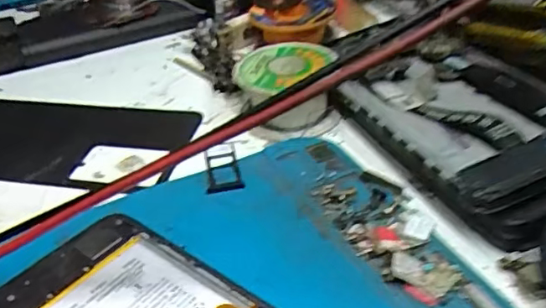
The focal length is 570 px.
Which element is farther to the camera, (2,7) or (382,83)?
(2,7)

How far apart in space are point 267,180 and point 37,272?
0.102 meters

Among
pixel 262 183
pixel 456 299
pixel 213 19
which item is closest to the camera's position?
pixel 456 299

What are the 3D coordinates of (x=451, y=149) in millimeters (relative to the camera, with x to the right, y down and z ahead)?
(72, -2, 231)

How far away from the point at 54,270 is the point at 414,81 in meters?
0.183

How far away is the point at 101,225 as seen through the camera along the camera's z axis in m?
0.228

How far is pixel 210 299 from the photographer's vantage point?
19.3 centimetres

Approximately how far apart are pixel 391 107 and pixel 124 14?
0.219 m

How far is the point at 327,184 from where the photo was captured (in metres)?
0.251

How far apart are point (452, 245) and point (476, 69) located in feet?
0.311

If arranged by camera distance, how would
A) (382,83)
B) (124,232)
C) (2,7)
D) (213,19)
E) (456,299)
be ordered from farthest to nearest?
1. (2,7)
2. (213,19)
3. (382,83)
4. (124,232)
5. (456,299)

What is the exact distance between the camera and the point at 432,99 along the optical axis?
0.874 ft

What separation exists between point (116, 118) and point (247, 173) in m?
0.101

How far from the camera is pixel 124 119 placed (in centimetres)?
32.1

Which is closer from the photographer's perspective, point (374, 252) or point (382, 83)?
point (374, 252)

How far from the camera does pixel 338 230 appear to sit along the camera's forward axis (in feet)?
0.746

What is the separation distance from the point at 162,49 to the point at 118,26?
3.5cm

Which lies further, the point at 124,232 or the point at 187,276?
the point at 124,232

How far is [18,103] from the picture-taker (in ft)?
1.117

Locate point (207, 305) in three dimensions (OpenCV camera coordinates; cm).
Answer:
(-2.2, 5.0, 19.1)

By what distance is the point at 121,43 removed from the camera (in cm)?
39.2

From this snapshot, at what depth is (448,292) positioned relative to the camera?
0.197m

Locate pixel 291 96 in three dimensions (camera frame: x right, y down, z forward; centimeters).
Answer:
(0.5, -1.7, 17.3)
